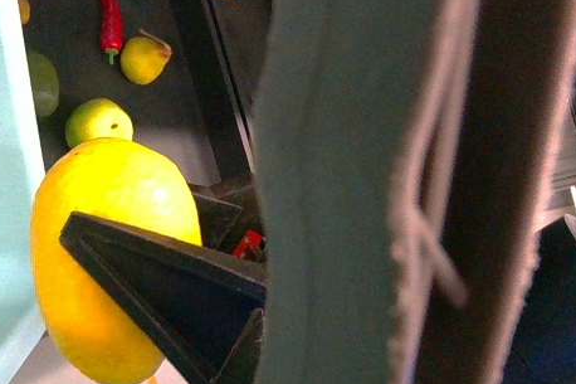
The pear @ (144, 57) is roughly 2.6 inches across.
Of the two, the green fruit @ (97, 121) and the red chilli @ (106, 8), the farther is the red chilli.
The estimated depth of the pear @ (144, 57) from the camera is 29.8 inches.
